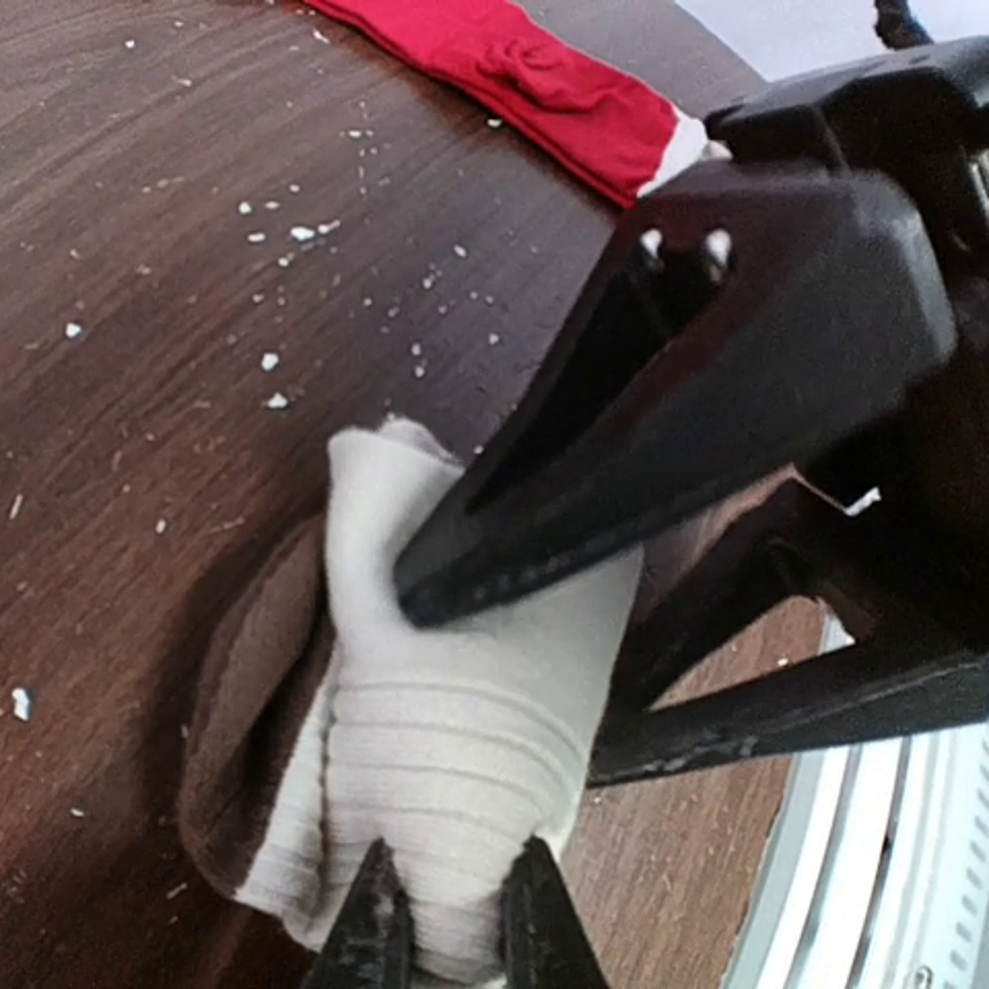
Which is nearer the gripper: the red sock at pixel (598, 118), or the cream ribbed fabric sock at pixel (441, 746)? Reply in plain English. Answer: It's the cream ribbed fabric sock.
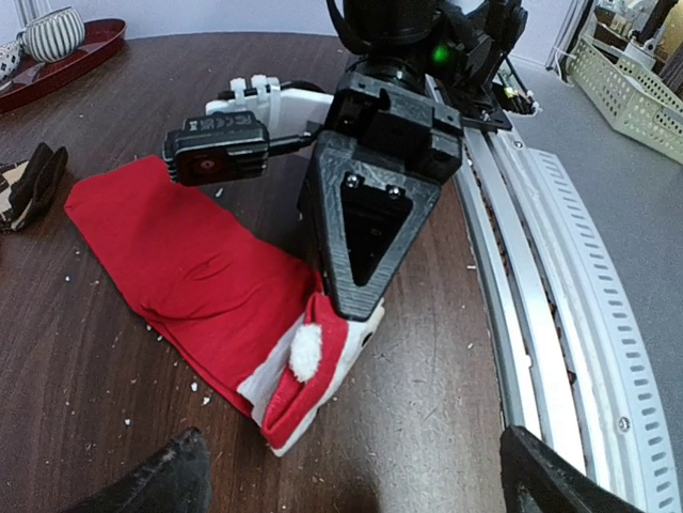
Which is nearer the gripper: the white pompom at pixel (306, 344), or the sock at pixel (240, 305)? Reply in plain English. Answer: It's the white pompom.
